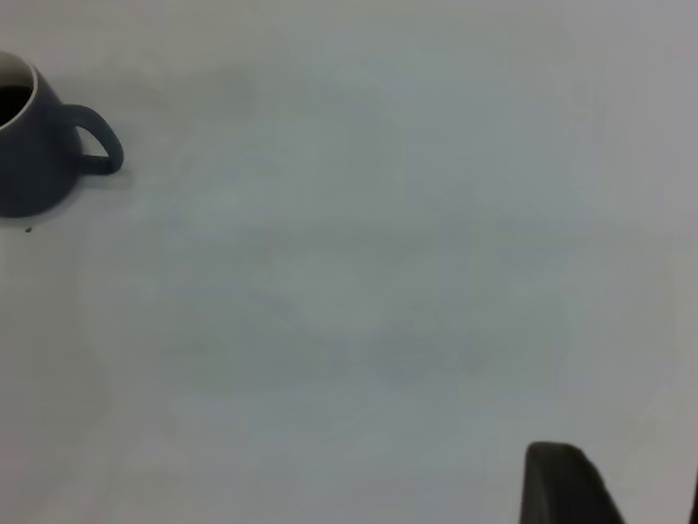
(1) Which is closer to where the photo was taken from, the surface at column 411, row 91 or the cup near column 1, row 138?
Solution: the cup near column 1, row 138
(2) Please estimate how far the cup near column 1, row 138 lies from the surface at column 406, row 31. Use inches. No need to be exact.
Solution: 13in
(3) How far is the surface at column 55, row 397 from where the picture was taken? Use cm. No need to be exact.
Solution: 49cm
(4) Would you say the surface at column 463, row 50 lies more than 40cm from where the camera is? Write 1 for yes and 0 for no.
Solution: 1
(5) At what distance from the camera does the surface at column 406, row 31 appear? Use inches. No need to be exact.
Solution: 26in
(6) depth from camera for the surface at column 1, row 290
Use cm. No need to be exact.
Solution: 53cm
